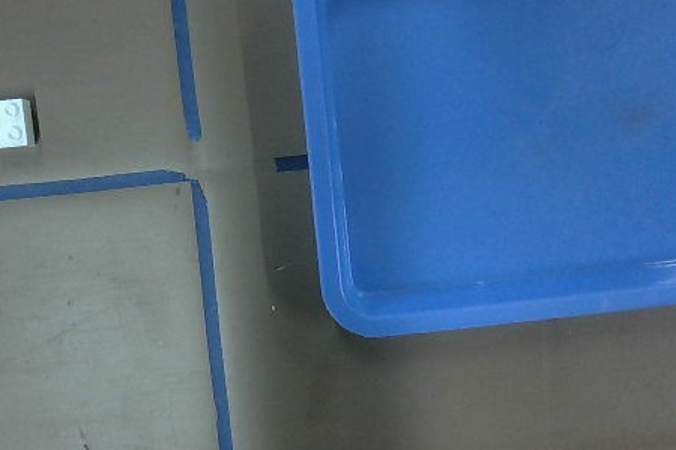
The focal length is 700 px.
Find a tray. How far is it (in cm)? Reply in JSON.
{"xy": [510, 71], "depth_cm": 47.9}
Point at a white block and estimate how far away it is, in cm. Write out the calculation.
Location: (5, 120)
Endpoints: (3, 99), (7, 147)
Span in pixels = sqrt((7 - 3)^2 + (147 - 99)^2) = 48 px
Actual span ≈ 3.2 cm
Depth = focal length * actual span / span in pixels = 700 * 3.2 / 48 = 46.7 cm
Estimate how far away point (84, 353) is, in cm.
51.1
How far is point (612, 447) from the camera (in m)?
0.526
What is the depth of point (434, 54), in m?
0.476
